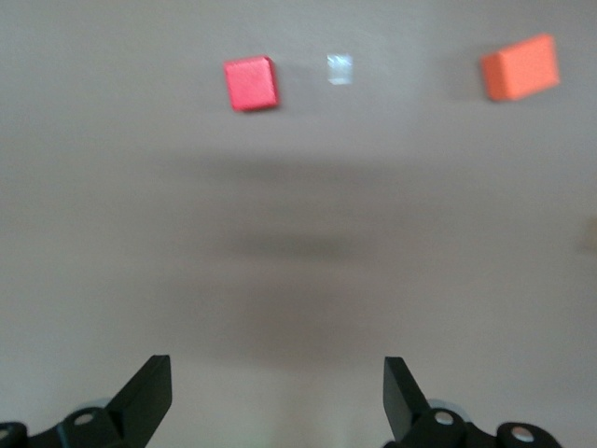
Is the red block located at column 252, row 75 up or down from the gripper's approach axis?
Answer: Up.
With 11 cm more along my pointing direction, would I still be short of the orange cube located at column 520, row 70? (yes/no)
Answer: Yes.
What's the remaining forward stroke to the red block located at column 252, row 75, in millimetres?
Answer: Roughly 239 mm.
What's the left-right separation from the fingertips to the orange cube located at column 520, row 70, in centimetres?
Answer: Right 23.7 cm.
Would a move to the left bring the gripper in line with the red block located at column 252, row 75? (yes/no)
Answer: Yes.
